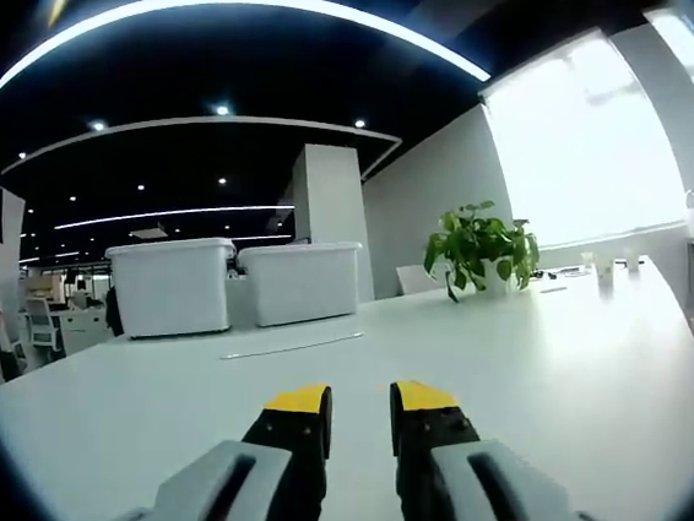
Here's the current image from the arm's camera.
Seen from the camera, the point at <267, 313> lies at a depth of 747mm.
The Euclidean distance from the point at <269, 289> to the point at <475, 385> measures 645mm.
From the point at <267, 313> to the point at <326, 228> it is 2494mm.
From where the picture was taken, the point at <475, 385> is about 215mm away.
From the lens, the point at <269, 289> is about 748mm away.
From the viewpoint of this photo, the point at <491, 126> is 2232mm away.
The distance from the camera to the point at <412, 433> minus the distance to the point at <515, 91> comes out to -1771mm.
